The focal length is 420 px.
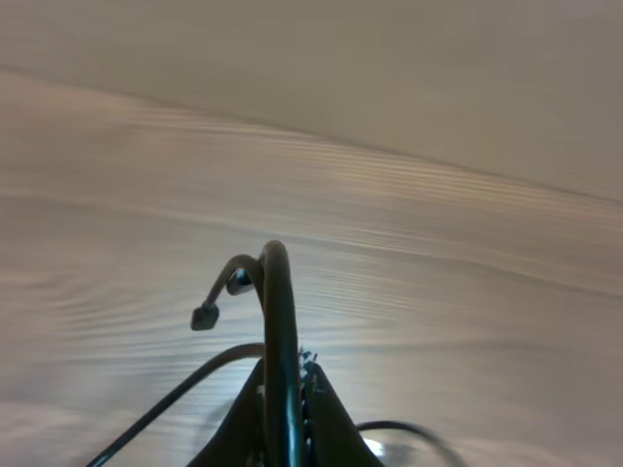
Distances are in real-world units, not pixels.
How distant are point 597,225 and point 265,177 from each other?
51.0 centimetres

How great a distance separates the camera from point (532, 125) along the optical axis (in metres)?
0.547

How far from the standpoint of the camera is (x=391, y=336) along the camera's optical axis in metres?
0.484

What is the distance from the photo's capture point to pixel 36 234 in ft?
1.423

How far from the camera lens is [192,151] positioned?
1.733ft

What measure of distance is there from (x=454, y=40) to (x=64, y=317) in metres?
0.493

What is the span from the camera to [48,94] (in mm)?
513

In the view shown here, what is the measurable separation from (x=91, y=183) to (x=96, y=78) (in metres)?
0.153

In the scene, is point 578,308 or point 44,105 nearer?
point 44,105

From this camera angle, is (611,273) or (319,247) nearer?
(319,247)

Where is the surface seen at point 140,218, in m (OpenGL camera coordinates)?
(-0.194, 0.017, -0.471)

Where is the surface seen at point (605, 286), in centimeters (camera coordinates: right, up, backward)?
(41.1, -7.4, -59.9)

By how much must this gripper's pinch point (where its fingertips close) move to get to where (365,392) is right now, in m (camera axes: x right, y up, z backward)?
(0.061, -0.135, -0.353)

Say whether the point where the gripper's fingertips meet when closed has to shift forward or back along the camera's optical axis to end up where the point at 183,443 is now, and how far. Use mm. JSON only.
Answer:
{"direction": "forward", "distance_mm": 289}

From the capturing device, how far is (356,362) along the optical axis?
46.0 centimetres

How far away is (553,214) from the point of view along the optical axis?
0.637 meters

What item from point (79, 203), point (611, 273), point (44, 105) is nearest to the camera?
point (79, 203)

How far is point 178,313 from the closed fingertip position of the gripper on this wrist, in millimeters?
369

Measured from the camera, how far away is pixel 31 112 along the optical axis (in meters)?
0.495

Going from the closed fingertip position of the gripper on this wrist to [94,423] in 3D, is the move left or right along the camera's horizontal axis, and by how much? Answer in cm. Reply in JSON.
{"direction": "left", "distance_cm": 19.3}

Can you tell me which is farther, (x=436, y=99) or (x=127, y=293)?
(x=436, y=99)

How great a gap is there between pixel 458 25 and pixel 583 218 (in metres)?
0.385

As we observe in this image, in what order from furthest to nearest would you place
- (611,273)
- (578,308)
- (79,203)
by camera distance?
(611,273), (578,308), (79,203)

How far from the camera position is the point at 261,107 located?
0.554 m

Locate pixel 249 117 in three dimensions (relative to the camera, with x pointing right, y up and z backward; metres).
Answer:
(-0.084, 0.158, -0.570)

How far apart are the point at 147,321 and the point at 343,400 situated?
0.218m

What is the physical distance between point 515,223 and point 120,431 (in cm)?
55.6
